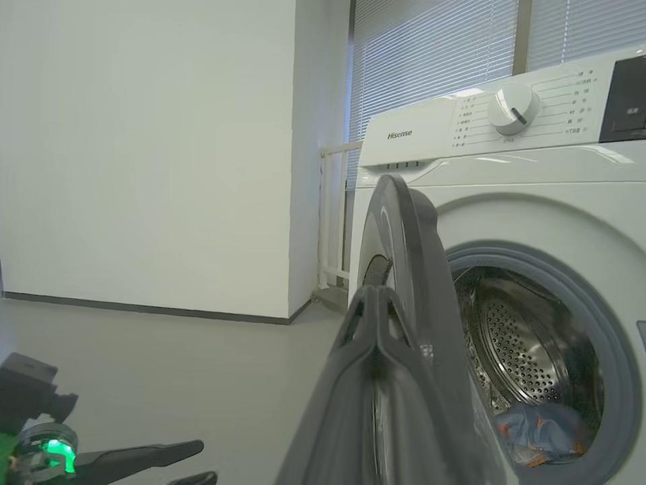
<question>how far away is the white wall near column 136, row 169 from the clothes near column 540, row 431</question>
<answer>2.03 meters</answer>
<question>The clothes near column 540, row 431 vs the white wall near column 136, row 169: is the first one nearer the camera? Yes or no?</question>
<answer>yes</answer>
<question>Is the point at column 381, row 34 less than 4 meters out from the lens? Yes or no?</question>
<answer>yes</answer>
<question>Need to know the nearer one: the point at column 486, row 155 or the point at column 79, row 147.</question>
<answer>the point at column 486, row 155</answer>
<question>Any idea how far the point at column 79, row 147 is from the point at column 381, row 34?</question>
<answer>1.76 meters</answer>
<question>What's farther from the viewpoint: the point at column 357, row 98 or the point at column 237, row 415?</question>
<answer>the point at column 357, row 98</answer>
<question>please estimate depth for the point at column 626, row 265</question>
<answer>0.26 meters</answer>
<question>Looking at this photo, what's the depth of the point at column 299, row 46?</question>
<answer>1.67 meters</answer>
